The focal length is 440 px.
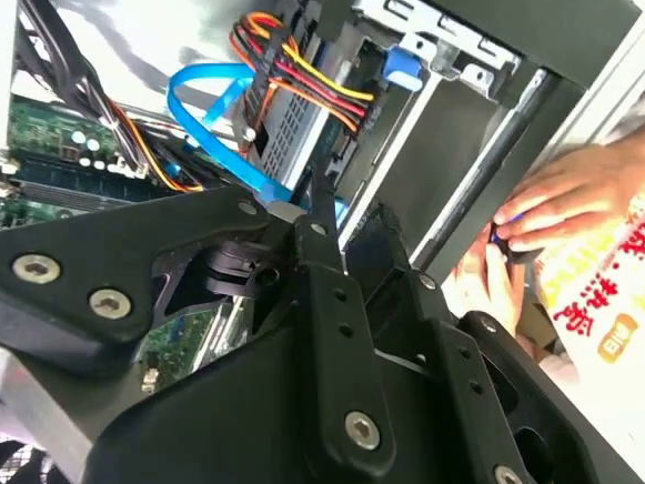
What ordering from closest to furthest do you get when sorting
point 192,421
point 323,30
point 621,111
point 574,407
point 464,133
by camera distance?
point 192,421 < point 574,407 < point 323,30 < point 464,133 < point 621,111

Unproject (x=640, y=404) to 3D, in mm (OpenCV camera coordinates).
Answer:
(425, 218, 591)

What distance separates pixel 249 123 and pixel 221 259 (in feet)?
0.591

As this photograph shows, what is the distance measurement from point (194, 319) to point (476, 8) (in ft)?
1.034

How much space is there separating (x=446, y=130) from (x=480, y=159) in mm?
48

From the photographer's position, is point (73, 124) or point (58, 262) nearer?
point (58, 262)

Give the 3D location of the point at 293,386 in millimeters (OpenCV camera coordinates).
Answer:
(-5, 24, 74)

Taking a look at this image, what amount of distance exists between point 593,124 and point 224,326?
42.2 centimetres

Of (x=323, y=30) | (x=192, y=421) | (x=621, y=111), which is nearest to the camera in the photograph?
(x=192, y=421)

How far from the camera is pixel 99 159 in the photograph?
304mm

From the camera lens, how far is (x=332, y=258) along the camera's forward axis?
109 mm

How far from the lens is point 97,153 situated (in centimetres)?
30.2

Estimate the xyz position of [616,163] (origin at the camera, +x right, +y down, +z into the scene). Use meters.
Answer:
(0.298, -0.079, 0.447)

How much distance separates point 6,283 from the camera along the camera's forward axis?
0.199 feet

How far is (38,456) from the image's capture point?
0.325 m

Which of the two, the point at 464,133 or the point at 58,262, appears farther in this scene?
the point at 464,133

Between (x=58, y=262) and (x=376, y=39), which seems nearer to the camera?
(x=58, y=262)

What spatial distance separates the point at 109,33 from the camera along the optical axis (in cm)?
27.8

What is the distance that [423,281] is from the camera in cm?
12.4

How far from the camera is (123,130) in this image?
0.248 m

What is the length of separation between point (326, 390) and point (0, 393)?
5.1 centimetres

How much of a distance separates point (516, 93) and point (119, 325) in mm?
190

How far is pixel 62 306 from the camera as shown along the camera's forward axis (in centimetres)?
6.2
